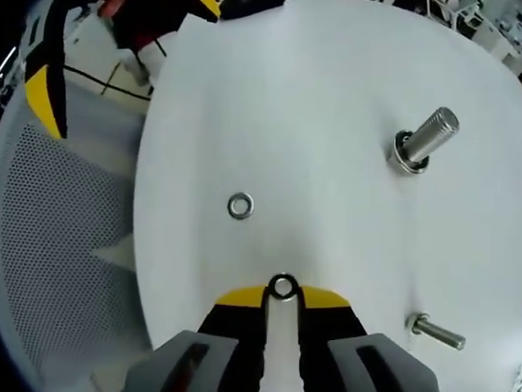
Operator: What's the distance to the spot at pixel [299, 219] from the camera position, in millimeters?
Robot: about 136 millimeters
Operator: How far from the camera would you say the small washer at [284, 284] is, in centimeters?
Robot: about 12.4 centimeters
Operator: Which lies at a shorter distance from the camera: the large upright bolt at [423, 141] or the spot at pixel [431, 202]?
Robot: the large upright bolt at [423, 141]
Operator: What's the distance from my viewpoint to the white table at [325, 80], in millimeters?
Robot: about 163 millimeters
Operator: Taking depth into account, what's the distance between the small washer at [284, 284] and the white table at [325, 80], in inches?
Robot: about 7.0 inches
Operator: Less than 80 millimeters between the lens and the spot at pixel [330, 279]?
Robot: no
